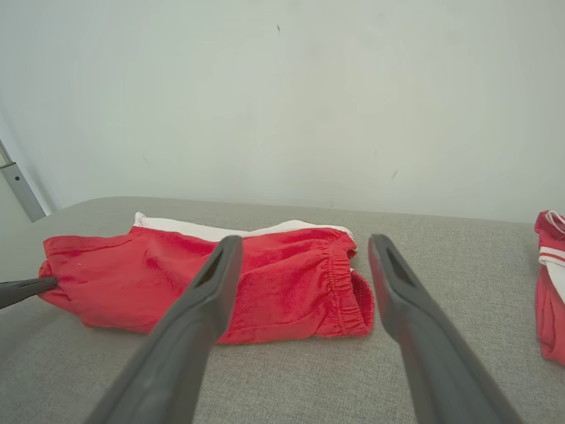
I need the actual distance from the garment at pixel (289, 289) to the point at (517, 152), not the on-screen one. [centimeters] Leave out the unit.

41.5

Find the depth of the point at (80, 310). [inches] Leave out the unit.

11.1

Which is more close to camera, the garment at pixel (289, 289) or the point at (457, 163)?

garment at pixel (289, 289)

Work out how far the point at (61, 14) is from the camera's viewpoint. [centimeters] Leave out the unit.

66.5

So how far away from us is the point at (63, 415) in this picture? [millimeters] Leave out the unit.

227

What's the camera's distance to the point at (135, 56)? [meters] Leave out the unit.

0.638

